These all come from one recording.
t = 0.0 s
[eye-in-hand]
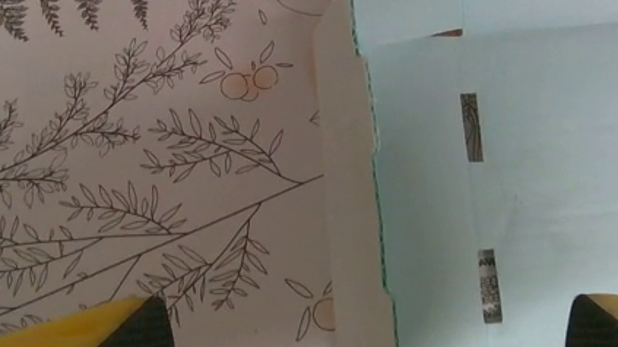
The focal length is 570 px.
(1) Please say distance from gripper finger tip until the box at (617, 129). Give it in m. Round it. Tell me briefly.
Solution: 0.11m.
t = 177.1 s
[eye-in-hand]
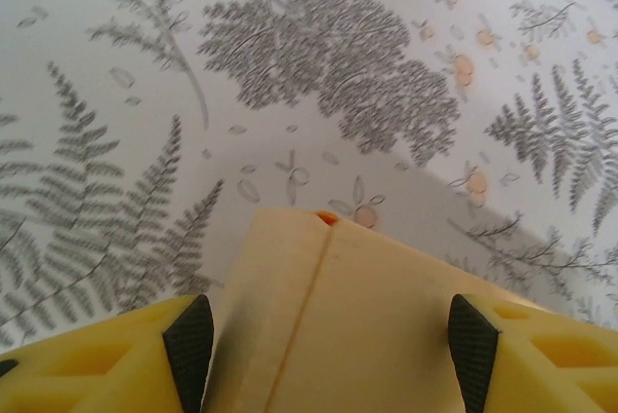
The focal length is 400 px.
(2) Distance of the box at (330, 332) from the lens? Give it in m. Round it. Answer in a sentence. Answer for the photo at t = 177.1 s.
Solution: It's roughly 0.08m from the lens.
